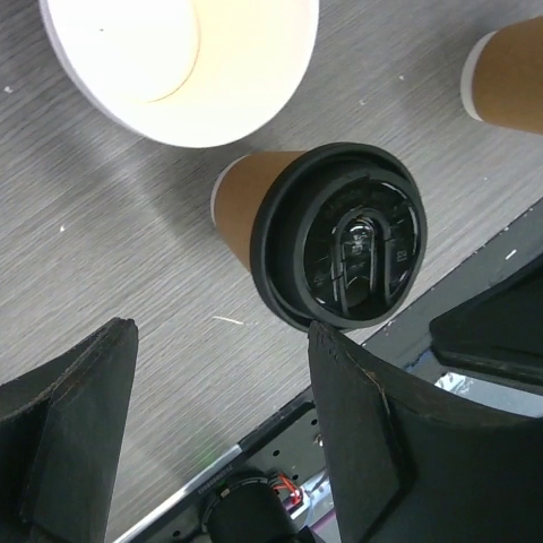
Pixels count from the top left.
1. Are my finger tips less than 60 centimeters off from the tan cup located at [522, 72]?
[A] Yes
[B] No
[A] Yes
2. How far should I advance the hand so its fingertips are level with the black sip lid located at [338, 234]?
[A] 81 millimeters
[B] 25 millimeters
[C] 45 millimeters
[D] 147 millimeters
[C] 45 millimeters
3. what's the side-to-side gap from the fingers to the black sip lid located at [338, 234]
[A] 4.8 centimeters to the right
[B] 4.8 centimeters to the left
[A] 4.8 centimeters to the right
